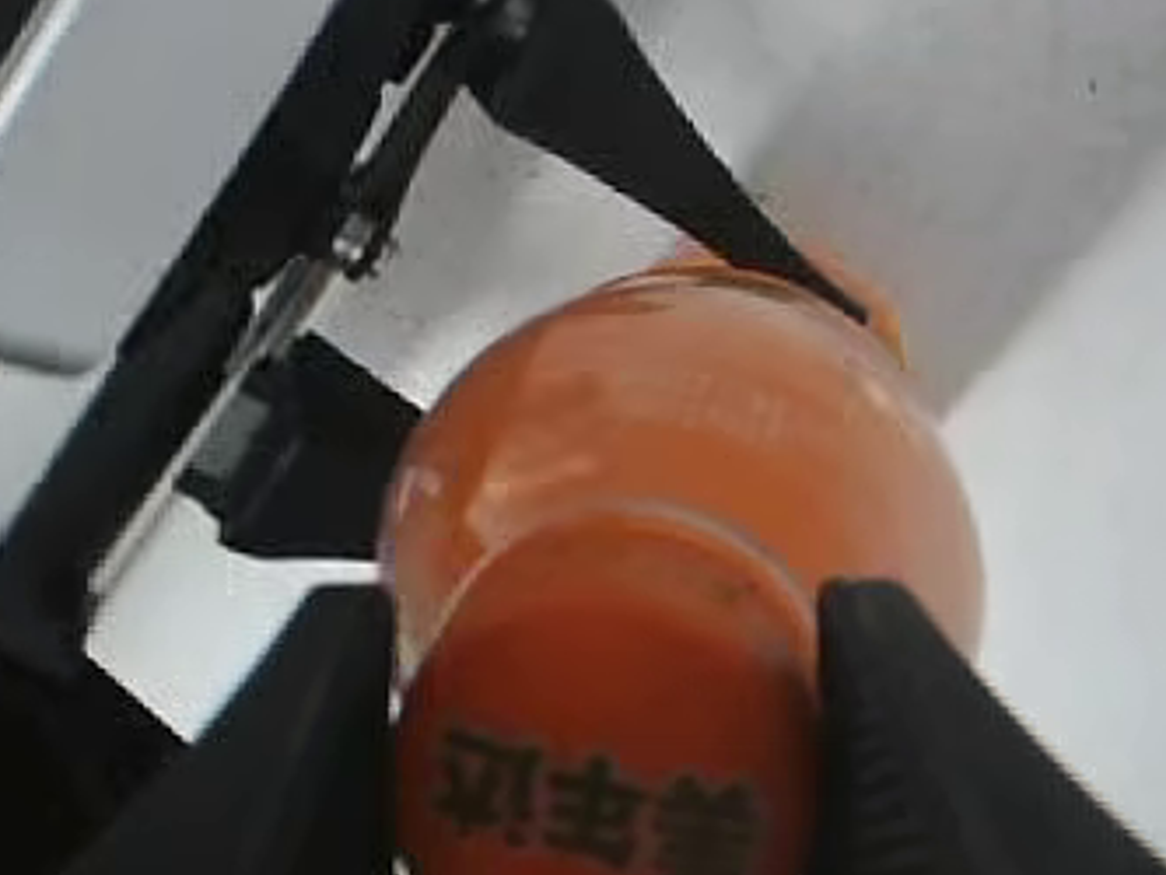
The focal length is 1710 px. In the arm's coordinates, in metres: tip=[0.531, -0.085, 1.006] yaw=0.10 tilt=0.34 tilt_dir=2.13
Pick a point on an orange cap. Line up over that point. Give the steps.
Orange cap: pixel (604, 792)
Where the gripper would land: (612, 724)
Error right in the picture ≈ 0.001 m
Error up in the picture ≈ -0.001 m
Picture right, in the arm's axes = (cos(yaw), sin(yaw)) = (cos(0.10), sin(0.10)) = (0.995, 0.100)
Picture up, in the arm's axes = (-sin(yaw), cos(yaw)) = (-0.100, 0.995)
Move = error right * picture right + error up * picture up = 0.001 * (0.995, 0.100) + (-0.001) * (-0.100, 0.995) = (0.001, -0.001) m
Goal = tip + move = (0.531, -0.085) + (0.001, -0.001) = (0.532, -0.086) m
Length of the move = sqrt(0.001^2 + (-0.001)^2) = 0.001 m
Lined up before moving (within 0.02 m)? 0.001 < 0.02, so yes
